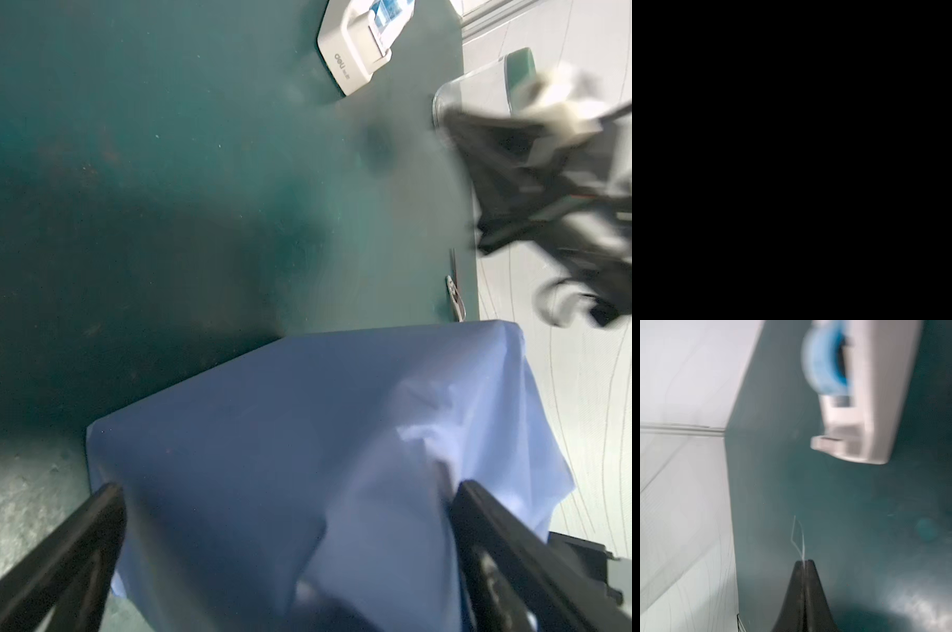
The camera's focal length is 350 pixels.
(1) Measured only along the gripper's pointing direction, how far away from the fingertips is the folded paper at (305,428)?
A: 55 millimeters
B: 95 millimeters
C: 18 millimeters
D: 31 millimeters
Solution: C
(2) Measure how far the folded paper at (305,428) sits above or below the gripper's centerline in the wrist view. Use mm.
Solution: up by 9 millimeters
